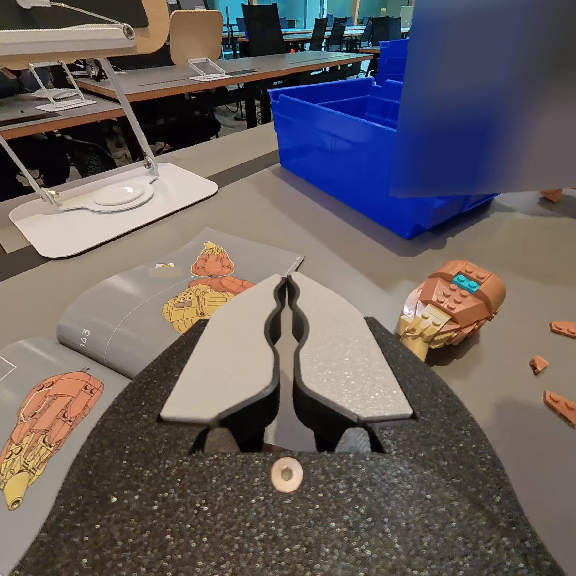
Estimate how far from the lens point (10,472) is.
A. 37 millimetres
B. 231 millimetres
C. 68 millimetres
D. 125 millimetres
D
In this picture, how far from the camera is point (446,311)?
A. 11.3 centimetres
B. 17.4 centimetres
B
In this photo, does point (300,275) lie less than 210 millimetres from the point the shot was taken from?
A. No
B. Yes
B
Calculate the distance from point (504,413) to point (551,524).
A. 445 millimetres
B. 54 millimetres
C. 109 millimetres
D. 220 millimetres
B
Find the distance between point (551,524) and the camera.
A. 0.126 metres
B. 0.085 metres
A
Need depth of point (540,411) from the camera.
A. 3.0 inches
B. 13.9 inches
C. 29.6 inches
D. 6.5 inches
D
